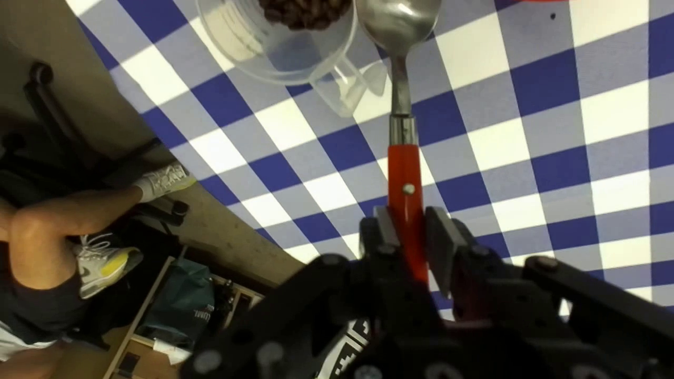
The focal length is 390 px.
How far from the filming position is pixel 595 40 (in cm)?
25.4

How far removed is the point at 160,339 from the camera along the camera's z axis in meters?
1.420

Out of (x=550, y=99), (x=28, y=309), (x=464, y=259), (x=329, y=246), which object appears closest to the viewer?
(x=464, y=259)

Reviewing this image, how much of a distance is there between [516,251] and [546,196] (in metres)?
0.082

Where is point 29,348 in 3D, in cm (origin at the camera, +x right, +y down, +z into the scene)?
(-94.6, 48.8, 119.2)

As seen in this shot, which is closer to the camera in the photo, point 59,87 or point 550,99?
point 550,99

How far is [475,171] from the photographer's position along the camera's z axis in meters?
0.346

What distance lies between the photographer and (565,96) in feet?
0.929

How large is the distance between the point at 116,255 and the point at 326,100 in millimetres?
1061

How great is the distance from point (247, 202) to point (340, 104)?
17.3 centimetres

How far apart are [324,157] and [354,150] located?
0.031 meters

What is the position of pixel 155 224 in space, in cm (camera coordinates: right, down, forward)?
(-77.4, 14.8, 165.1)

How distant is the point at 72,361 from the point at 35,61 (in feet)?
3.157

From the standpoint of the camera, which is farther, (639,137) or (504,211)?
(504,211)

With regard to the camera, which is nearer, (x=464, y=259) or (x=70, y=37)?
(x=464, y=259)

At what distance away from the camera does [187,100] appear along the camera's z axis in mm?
342

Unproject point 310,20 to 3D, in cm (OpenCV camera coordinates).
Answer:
(-1.7, -10.7, 24.4)

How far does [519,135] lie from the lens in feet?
1.023

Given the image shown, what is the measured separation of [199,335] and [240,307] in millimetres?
200

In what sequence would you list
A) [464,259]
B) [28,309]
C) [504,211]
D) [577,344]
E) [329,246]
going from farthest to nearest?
[28,309] → [329,246] → [504,211] → [464,259] → [577,344]

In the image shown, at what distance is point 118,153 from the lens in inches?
56.95

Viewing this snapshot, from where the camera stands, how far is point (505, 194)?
14.07 inches

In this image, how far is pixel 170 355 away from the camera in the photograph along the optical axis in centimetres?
143.5
